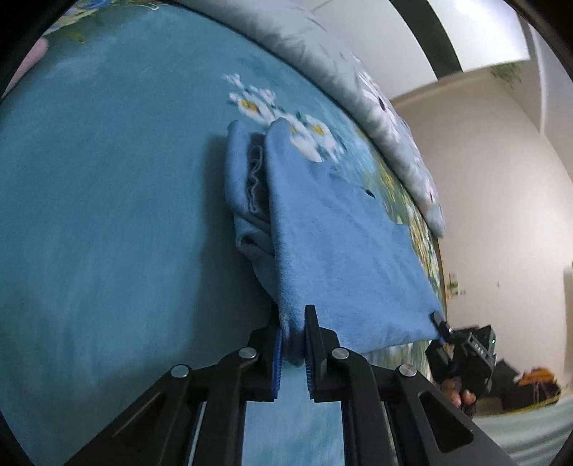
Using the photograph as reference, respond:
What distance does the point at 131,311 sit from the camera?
10.2cm

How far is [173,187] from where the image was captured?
0.458 feet

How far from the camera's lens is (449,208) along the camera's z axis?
1.97m

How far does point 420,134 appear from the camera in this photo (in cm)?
232.7

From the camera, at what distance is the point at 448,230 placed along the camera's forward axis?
195.0 centimetres

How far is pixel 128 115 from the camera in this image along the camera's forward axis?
0.374 feet

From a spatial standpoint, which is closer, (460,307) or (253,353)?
(253,353)

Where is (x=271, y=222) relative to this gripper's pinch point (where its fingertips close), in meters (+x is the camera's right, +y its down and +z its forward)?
(-0.012, -0.054, 0.013)

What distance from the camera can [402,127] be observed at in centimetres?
62.1

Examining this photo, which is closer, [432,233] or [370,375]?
[370,375]

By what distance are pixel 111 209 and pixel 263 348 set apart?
0.12 meters

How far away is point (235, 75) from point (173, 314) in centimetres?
28.5

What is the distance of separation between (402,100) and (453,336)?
3.74m

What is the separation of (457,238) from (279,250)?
249.3cm

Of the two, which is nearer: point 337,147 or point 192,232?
point 192,232

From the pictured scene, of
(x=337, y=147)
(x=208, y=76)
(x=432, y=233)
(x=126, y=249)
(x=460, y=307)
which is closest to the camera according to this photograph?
(x=126, y=249)

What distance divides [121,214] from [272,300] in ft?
0.44

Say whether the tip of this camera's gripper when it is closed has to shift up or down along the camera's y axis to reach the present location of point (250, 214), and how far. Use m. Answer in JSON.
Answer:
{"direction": "up", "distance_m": 0.061}

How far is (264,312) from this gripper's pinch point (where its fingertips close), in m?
0.05

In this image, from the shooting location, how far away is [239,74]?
0.22 metres

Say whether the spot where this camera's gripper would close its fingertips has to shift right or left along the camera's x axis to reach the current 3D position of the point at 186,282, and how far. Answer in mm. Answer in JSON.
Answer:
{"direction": "left", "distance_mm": 68}

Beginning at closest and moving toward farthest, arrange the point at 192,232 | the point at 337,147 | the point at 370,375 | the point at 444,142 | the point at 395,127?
the point at 370,375, the point at 192,232, the point at 337,147, the point at 395,127, the point at 444,142

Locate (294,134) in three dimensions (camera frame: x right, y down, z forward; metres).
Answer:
(0.007, -0.159, 0.269)

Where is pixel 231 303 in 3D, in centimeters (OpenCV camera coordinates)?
(-4.3, 3.7, 15.3)

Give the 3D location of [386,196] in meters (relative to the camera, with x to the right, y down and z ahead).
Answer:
(0.233, -0.132, 0.484)

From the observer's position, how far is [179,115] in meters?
0.15

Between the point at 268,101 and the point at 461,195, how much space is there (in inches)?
101.88
